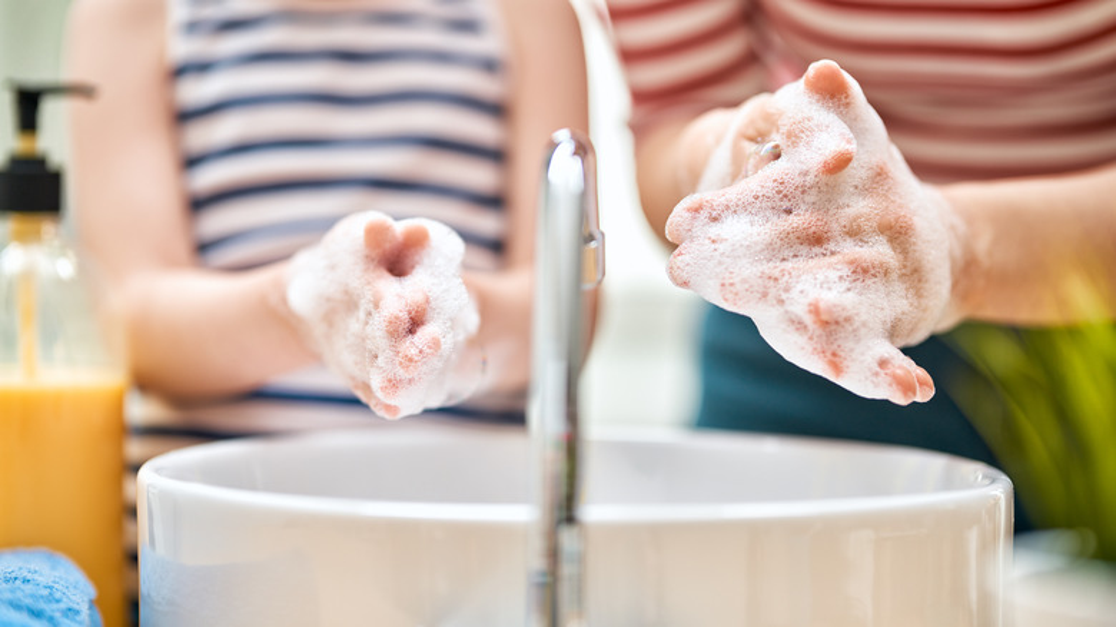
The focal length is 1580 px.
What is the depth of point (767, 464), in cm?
93.2
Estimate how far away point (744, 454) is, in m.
0.94
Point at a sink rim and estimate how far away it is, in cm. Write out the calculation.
Position in the image: (595, 517)
Edge pixels: (138, 481), (1010, 488)
Span in pixels = √((1010 - 138)² + (488 - 481)²) = 872 px
Physical span ≈ 40.0 cm
Depth = focal length · physical span / span in pixels = 1580 · 40.0 / 872 = 72.5 cm
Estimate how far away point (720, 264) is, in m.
0.74
